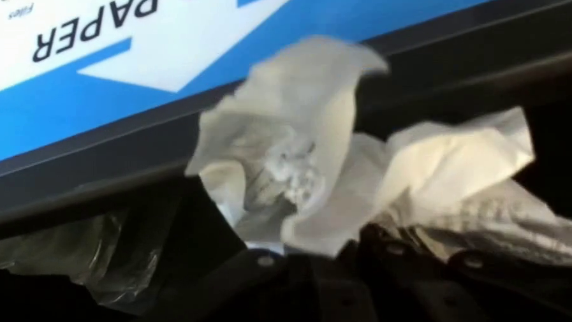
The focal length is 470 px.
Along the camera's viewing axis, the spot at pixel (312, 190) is 131 mm out.
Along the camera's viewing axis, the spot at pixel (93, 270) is 307 mm out.
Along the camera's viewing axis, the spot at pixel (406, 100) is 123 mm out.
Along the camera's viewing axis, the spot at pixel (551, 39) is 115 mm out.
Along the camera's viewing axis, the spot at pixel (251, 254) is 121 mm out.
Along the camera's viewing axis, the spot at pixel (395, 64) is 127 mm out.
